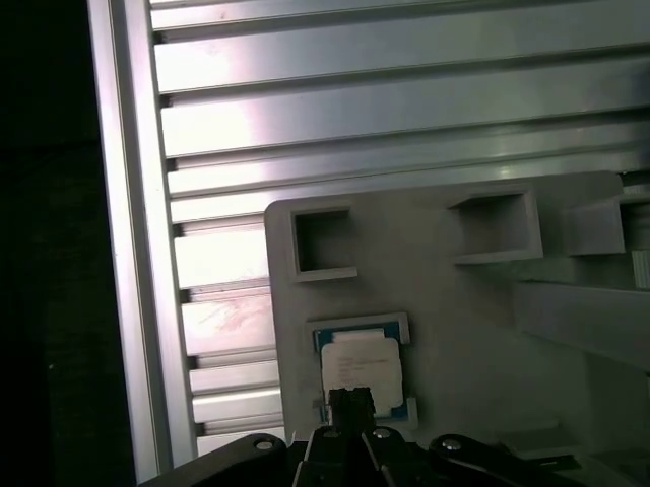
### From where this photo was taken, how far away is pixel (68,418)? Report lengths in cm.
105.6 cm

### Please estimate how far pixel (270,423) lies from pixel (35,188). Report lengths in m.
1.129 m

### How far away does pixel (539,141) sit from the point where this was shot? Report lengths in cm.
24.8 cm

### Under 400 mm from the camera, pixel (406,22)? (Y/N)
Y

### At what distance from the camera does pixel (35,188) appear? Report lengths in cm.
105.5 cm

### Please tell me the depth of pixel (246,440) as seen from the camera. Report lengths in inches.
4.2 in

